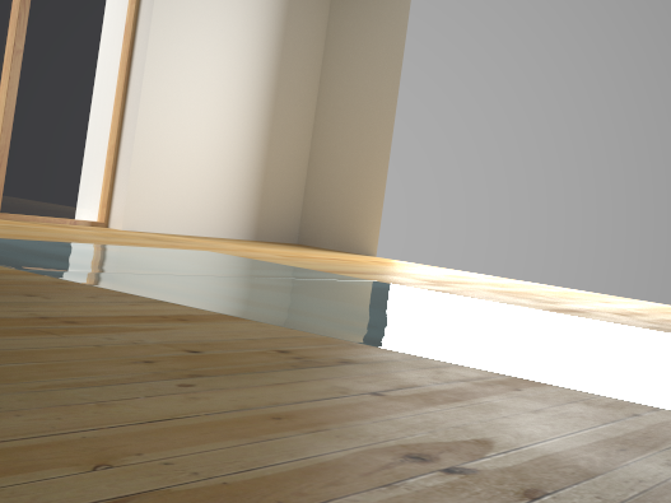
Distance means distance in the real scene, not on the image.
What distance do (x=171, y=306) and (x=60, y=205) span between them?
4.01 m

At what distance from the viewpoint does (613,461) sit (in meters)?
1.90

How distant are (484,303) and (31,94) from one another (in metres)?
3.15

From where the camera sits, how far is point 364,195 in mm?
8838

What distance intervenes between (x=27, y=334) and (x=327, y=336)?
952mm

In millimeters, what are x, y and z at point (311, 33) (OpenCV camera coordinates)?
(-192, -1735, 8900)

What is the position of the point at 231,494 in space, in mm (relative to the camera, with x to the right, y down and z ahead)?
(-124, 286, 1352)

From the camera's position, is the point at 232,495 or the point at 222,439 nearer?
the point at 232,495

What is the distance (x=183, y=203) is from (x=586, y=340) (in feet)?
14.1

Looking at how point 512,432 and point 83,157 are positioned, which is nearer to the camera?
point 512,432

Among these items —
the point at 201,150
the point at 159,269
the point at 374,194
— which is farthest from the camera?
the point at 374,194

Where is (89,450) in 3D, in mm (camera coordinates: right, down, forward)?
(-316, 254, 1463)

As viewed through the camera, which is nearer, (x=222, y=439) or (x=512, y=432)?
(x=222, y=439)

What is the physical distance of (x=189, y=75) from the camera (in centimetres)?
770

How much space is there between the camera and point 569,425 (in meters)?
2.19

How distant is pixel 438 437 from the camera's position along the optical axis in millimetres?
1889

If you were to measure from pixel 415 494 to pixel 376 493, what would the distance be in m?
0.06

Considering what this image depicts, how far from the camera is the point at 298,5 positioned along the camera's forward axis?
8693 millimetres

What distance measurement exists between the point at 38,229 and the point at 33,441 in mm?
4809

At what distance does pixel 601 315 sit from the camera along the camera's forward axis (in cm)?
560

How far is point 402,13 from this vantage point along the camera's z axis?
8.72 m

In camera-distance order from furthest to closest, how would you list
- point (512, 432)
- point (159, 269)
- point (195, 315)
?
point (159, 269) > point (195, 315) > point (512, 432)

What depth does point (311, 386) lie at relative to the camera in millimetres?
2214
